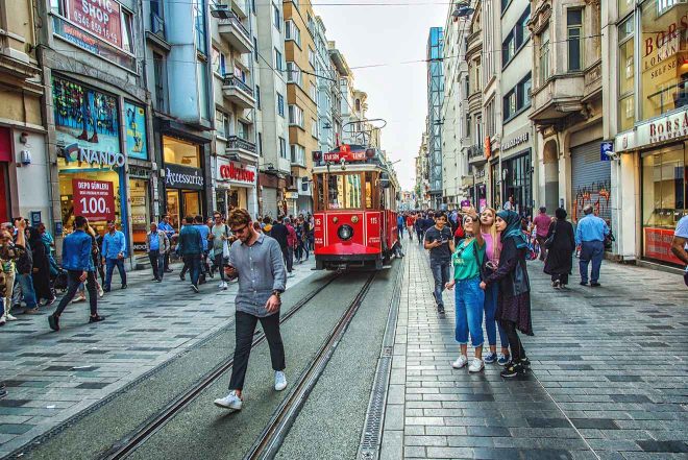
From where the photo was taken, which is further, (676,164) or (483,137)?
(483,137)

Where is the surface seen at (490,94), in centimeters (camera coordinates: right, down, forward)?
(944, -874, 3172)

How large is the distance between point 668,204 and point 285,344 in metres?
11.3

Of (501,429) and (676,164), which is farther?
(676,164)

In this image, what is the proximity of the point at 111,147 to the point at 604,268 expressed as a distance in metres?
15.5

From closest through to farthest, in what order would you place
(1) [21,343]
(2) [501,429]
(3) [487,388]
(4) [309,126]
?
(2) [501,429] < (3) [487,388] < (1) [21,343] < (4) [309,126]

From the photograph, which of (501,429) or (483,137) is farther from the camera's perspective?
(483,137)

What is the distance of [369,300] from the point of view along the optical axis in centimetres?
1031

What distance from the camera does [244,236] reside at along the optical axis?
15.8ft

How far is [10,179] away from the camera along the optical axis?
11867 millimetres

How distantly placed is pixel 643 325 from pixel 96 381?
23.9ft

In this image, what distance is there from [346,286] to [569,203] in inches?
447

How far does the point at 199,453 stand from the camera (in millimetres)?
3734

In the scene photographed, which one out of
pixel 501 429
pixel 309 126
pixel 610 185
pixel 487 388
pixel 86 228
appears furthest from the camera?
pixel 309 126

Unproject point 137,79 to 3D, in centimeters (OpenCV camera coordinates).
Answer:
(-751, -545, 1784)

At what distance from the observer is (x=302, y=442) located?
387 cm

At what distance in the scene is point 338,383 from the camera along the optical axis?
5.19 metres

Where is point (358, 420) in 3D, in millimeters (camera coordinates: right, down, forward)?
(121, 1641, 4230)

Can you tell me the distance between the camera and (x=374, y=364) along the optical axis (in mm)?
5789

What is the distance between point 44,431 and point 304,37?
4119 cm

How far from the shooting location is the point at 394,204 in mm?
19656

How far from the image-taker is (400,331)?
7.40 metres

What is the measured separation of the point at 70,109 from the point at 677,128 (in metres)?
15.9
